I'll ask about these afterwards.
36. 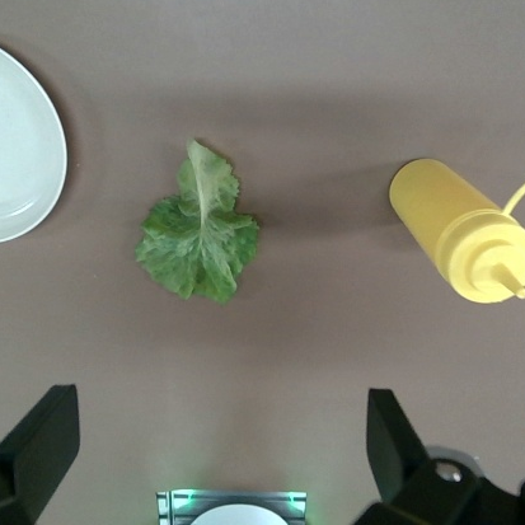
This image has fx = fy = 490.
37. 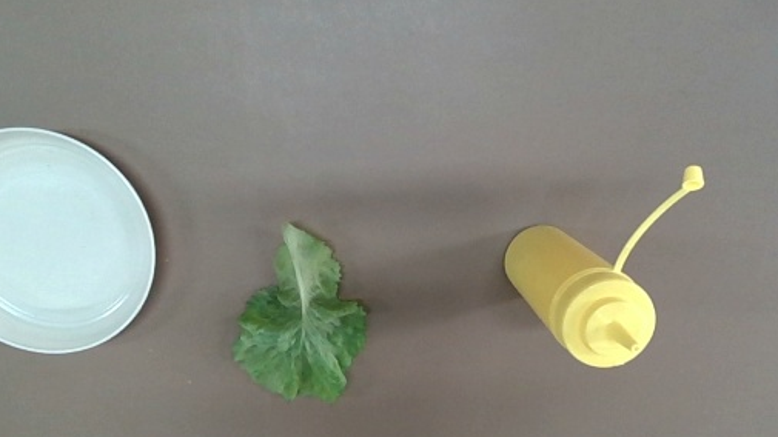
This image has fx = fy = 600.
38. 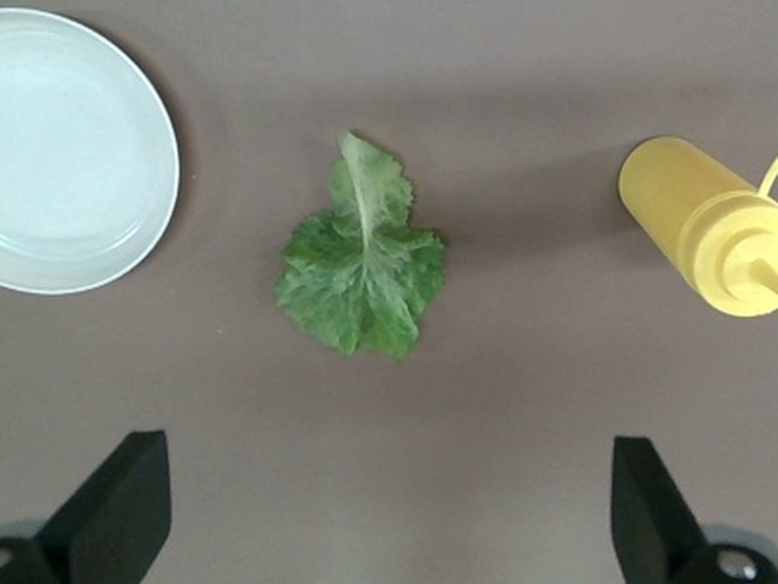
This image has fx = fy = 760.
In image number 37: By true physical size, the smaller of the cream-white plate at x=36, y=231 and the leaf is the leaf.
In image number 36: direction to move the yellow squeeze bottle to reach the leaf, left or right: left
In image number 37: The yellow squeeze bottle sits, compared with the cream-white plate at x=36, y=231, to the right in the photo.
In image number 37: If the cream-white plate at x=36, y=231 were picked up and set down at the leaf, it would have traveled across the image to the right.
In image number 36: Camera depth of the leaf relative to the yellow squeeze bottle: farther.
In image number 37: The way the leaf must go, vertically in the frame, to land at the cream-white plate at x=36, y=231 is up.
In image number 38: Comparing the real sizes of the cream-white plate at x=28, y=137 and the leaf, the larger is the cream-white plate.
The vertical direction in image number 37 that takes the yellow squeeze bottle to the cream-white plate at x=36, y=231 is up.
